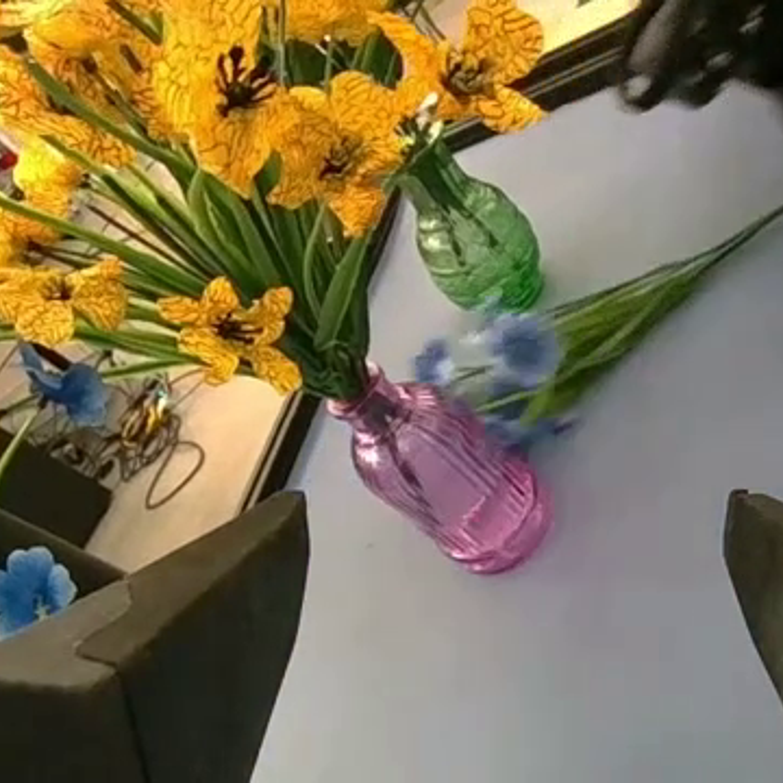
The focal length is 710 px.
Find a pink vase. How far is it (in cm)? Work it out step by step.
Location: (451, 466)
Edge pixels: (400, 509), (483, 420)
Size in pixels = √((483 − 400)² + (509 − 420)²) = 122 px
True size ≈ 5.8 cm
Distance from the camera = focal length × true size / size in pixels = 710 × 5.8 / 122 = 33.8 cm
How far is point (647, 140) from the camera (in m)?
0.515
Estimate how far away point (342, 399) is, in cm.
29.7
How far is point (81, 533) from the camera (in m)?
2.526
